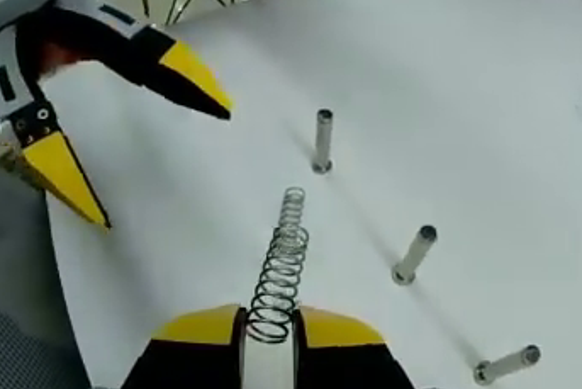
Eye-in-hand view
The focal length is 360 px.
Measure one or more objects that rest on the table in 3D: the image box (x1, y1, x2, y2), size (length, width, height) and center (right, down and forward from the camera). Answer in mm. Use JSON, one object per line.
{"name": "metal bolt", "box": [473, 345, 541, 386], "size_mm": [18, 10, 57], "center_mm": [128, 105, 169]}
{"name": "metal bolt", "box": [392, 226, 438, 285], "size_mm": [14, 9, 58], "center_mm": [76, 42, 215]}
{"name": "metal bolt", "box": [312, 109, 333, 173], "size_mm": [11, 7, 58], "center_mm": [25, -37, 274]}

